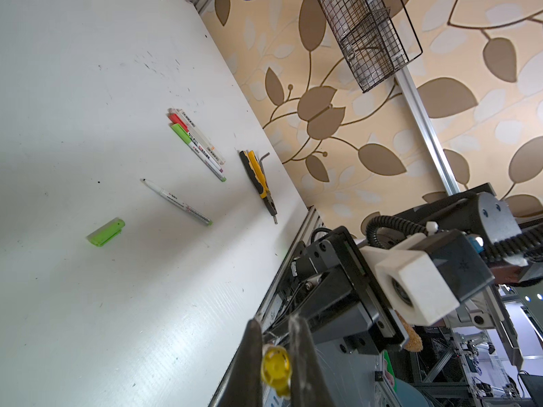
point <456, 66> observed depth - 21.9 inches.
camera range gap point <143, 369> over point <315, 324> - 3.6 inches.
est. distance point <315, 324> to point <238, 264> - 11.2 inches.
